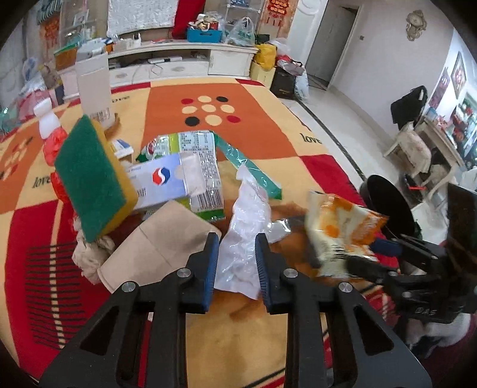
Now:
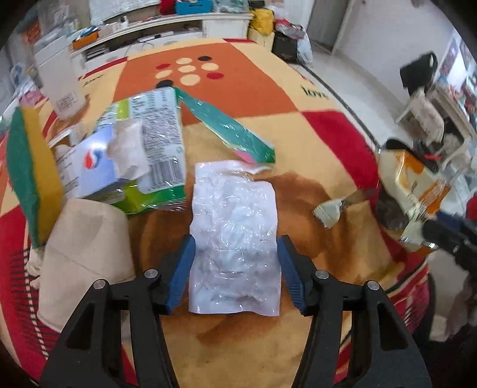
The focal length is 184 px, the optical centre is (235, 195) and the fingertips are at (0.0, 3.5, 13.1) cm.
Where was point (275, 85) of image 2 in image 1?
[280, 132]
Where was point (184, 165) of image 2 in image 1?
[222, 194]
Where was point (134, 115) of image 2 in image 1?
[183, 150]
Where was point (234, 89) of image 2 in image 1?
[249, 133]
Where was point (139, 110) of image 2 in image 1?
[186, 147]
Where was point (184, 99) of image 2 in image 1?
[218, 142]
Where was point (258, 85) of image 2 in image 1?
[267, 131]
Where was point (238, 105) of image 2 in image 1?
[253, 148]
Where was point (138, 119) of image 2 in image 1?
[193, 154]
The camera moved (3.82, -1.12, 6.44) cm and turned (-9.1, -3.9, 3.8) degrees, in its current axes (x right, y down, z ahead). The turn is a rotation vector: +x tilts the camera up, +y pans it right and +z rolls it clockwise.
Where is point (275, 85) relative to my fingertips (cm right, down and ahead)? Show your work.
In image 1: (280, 132)
Lens distortion: too large to triangulate
Depth ~ 24.9 cm
Right of the camera ~ 6.3 cm
Down from the camera ~ -17.3 cm
Offset = (right, down, depth) - fingertips = (6.3, -17.3, 24.9) - (0.0, 3.5, 13.1) = (6.3, -20.8, 11.8) cm
Between the fingers? no
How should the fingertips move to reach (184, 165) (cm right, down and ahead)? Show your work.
In image 1: (222, 194)
Lens distortion: small
Without the rotation = (222, 194) rotated by (9.1, 3.9, -3.8) degrees = (233, 165)
Disparity in x = 233 - 184 = 49 px
Pixels from centre = 233 - 235 = -2 px
Depth = (focal length * move right - pixels from centre * move ahead) / disparity = (184 * 3.82 - (-2) * 6.44) / 49 = (702.88 - (-12.88)) / 49 = 715.76 / 49 = 14.6 cm
Right of the camera ~ -4.3 cm
Down from the camera ~ -2.5 cm
Offset = (right, down, depth) - fingertips = (-4.3, -2.5, 14.6) - (0.0, 3.5, 13.1) = (-4.3, -6.0, 1.5) cm
Between the fingers? no
